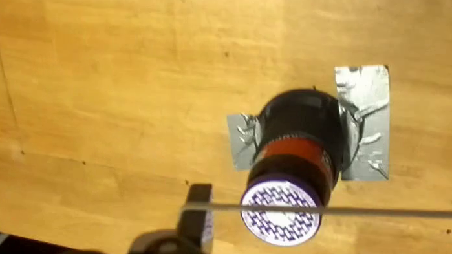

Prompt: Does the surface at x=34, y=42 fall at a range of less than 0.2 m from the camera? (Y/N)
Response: N.

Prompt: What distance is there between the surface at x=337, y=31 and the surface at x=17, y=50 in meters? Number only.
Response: 0.358

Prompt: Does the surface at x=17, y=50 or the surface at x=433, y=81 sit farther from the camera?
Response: surface at x=17, y=50

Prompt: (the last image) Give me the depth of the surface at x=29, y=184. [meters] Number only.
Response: 0.644

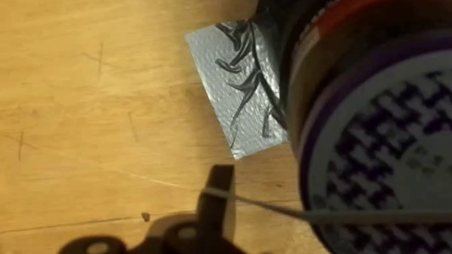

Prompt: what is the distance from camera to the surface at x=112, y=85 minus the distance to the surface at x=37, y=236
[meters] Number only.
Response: -0.047

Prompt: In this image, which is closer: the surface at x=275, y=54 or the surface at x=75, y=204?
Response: surface at x=275, y=54

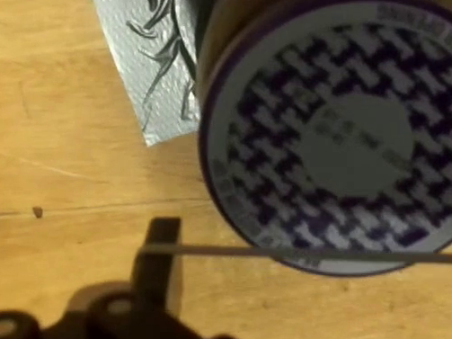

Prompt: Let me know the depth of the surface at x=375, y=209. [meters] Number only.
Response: 0.147

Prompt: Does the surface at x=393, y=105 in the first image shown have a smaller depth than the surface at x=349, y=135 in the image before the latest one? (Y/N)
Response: N.

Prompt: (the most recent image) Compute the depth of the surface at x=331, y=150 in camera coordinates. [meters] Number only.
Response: 0.140

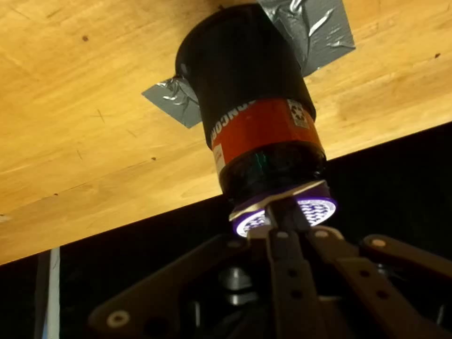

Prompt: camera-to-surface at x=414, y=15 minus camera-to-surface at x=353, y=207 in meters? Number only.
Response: -0.419

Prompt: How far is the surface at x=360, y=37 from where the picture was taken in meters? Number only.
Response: 0.282

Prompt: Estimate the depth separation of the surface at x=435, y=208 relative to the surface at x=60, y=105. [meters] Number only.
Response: 0.362

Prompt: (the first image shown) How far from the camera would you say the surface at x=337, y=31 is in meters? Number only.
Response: 0.432

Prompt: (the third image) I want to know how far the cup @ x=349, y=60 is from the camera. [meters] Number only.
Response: 0.130

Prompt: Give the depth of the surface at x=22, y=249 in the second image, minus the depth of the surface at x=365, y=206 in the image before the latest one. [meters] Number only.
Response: 0.169

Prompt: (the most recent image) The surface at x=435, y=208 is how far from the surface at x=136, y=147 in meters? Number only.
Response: 0.568

